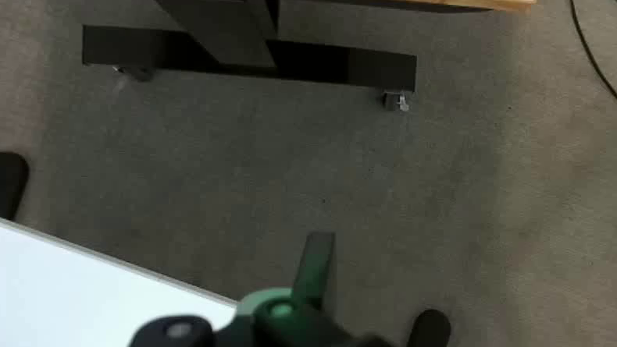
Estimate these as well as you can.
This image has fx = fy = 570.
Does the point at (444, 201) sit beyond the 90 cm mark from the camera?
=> Yes.
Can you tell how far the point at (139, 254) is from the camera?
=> Approx. 121.0 cm.
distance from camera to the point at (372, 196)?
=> Approx. 119.5 cm.
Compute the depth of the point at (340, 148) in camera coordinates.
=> Approx. 119.6 cm.
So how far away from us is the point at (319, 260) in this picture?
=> Approx. 13.9 cm.
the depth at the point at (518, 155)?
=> Approx. 118.7 cm.
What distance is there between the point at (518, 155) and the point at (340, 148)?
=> Approx. 38.3 cm.
